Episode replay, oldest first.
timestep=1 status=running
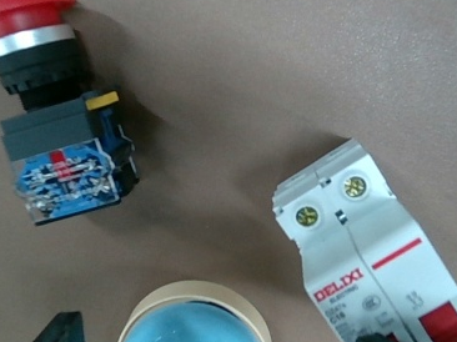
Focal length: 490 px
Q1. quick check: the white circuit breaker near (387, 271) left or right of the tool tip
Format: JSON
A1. {"value": "right"}

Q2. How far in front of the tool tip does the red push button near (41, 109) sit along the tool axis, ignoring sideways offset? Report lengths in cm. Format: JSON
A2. {"value_cm": 0.8}

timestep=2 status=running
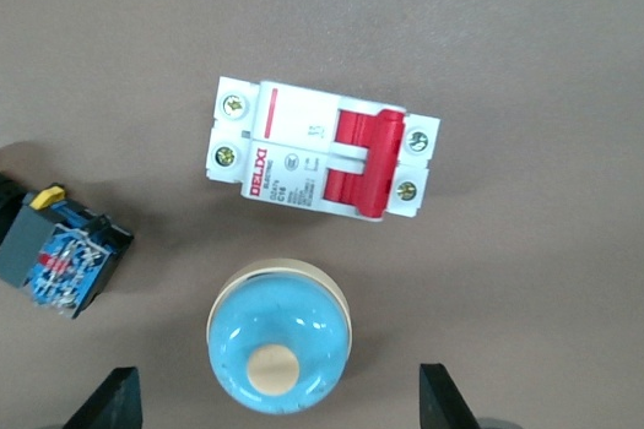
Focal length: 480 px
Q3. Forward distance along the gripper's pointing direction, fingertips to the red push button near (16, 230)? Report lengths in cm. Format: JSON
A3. {"value_cm": 2.4}

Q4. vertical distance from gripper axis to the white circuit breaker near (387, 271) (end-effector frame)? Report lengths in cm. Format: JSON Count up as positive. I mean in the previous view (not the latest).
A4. {"up_cm": 2.9}

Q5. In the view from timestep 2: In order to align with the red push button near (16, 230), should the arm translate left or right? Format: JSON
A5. {"value": "left"}

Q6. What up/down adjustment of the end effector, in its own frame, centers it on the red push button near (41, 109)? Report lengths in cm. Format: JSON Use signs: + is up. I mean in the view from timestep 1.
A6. {"up_cm": 7.1}

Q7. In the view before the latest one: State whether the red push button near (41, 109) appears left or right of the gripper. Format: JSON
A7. {"value": "left"}

